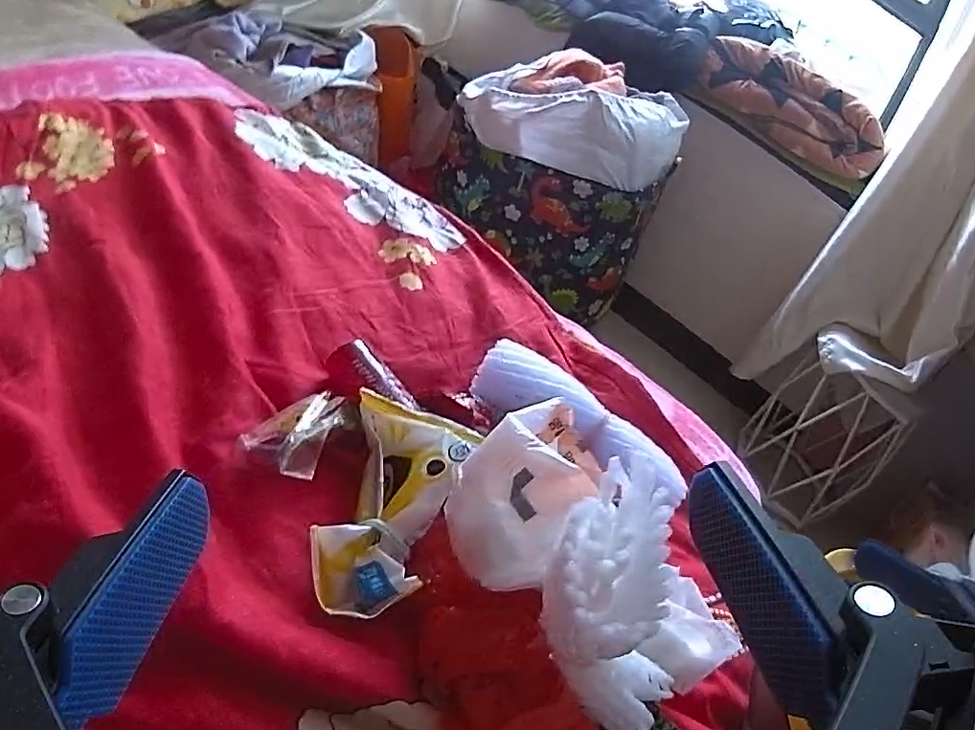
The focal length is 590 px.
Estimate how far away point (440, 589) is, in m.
0.218
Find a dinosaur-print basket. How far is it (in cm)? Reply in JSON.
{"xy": [571, 232], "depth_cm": 122.8}
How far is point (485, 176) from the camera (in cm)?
127.2
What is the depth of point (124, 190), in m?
0.385
